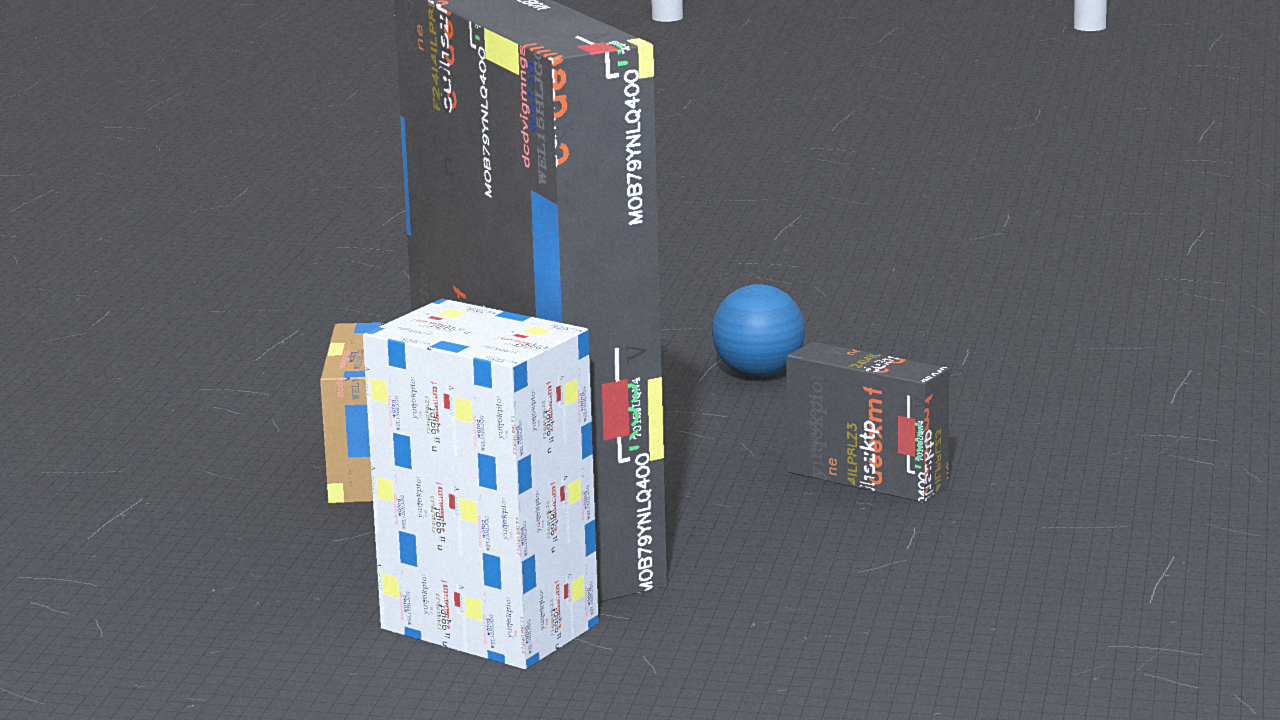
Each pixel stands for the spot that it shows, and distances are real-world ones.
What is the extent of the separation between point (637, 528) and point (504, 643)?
0.348 ft

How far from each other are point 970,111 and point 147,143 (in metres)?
0.654

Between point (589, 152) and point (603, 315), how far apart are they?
0.276 ft

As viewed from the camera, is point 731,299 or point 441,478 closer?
point 441,478

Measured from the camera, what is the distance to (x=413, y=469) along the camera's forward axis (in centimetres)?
144.8

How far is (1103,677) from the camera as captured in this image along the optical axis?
142.2 centimetres

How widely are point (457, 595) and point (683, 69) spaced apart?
113.9 centimetres

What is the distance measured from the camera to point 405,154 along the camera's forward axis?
5.258ft

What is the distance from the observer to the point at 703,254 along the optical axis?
2.051 metres

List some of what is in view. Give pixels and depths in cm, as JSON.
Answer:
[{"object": "ball", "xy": [757, 330], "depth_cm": 178.6}]

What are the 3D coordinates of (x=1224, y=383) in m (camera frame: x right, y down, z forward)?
(0.351, 0.014, 1.789)

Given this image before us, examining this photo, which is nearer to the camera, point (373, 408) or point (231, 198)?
point (373, 408)

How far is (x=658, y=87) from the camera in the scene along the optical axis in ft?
8.119

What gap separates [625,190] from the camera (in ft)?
4.765

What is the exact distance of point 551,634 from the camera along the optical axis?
57.44 inches

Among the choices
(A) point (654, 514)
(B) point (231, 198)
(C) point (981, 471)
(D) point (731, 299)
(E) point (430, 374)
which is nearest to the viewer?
(E) point (430, 374)

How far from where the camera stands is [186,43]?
2.663 meters

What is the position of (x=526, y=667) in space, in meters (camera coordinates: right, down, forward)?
(-0.055, 0.149, 1.446)
